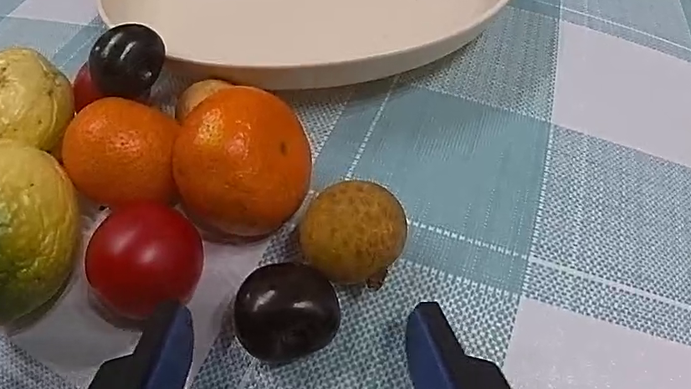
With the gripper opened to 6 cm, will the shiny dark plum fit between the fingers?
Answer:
yes
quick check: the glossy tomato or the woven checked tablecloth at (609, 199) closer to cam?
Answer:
the glossy tomato
